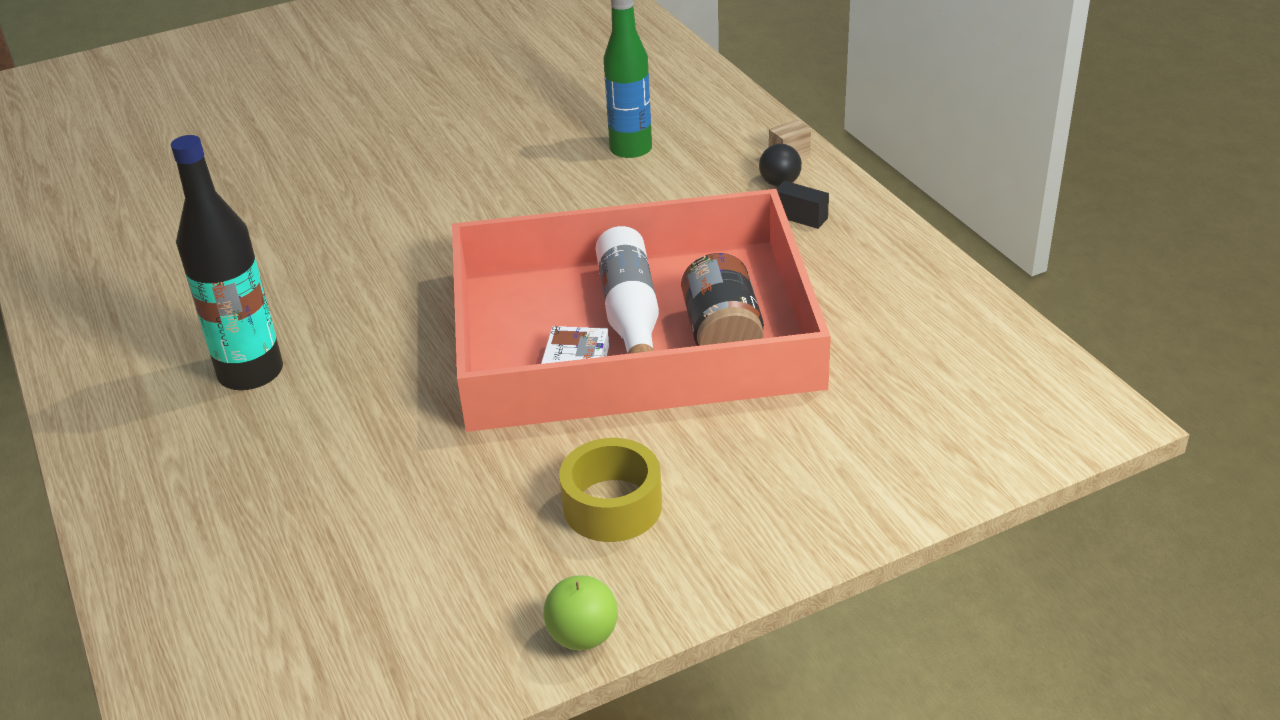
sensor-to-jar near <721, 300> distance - 5.2ft
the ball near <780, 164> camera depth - 6.1ft
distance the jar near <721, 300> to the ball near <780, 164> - 1.2ft
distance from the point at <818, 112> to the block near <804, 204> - 6.7ft
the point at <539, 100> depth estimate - 7.0ft
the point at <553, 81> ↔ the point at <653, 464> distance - 3.0ft
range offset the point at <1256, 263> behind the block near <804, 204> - 4.5ft
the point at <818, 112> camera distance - 12.4ft
